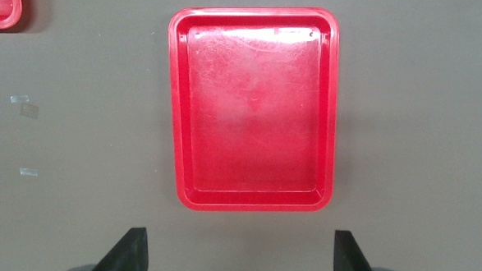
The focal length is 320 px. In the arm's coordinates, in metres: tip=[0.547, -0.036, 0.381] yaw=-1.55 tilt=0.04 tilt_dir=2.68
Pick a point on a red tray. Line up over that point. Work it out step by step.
Red tray: pixel (253, 112)
Spot straight below the gripper: (260, 121)
Error right in the picture ≈ -0.013 m
Error up in the picture ≈ 0.016 m
Picture right, in the arm's axes = (cos(yaw), sin(yaw)) = (cos(-1.55), sin(-1.55)) = (0.021, -1.000)
Picture up, in the arm's axes = (-sin(yaw), cos(yaw)) = (1.000, 0.021)
Move = error right · picture right + error up · picture up = -0.013 · (0.021, -1.000) + 0.016 · (1.000, 0.021) = (0.016, 0.013) m
Target = tip + move = (0.547, -0.036) + (0.016, 0.013) = (0.563, -0.023) m
Length of the move = √(0.016² + 0.013²) = 0.021 m
Lined up to begin with (within 0.02 m)? 0.021 ≥ 0.02, so no
